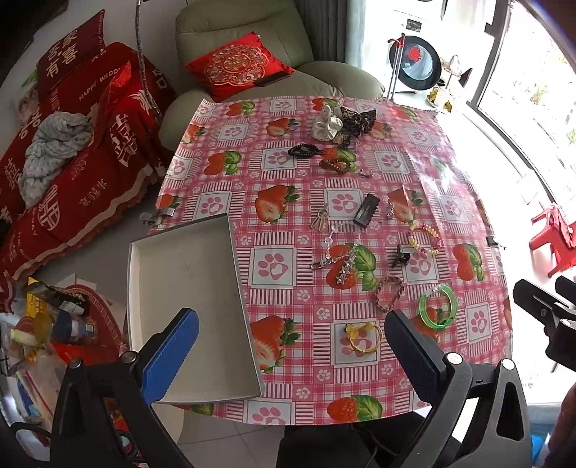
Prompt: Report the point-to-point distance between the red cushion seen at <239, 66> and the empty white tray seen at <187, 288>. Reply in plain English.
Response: The distance is about 102.7 centimetres.

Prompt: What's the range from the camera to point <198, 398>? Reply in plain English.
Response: Roughly 25.7 centimetres from the viewpoint.

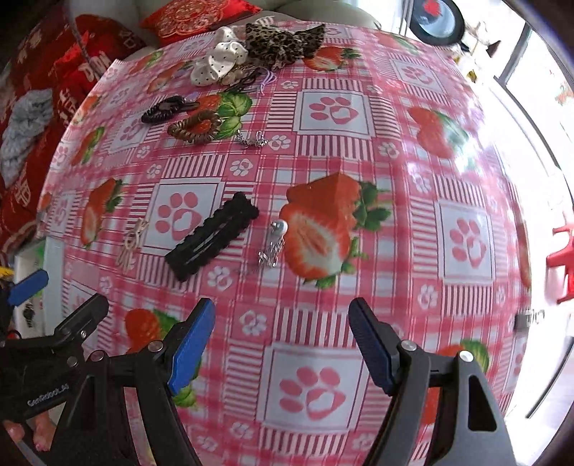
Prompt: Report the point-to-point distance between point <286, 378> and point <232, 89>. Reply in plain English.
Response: The distance is about 28.9 centimetres.

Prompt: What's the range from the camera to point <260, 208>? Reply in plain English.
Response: Roughly 16.7 centimetres from the viewpoint.

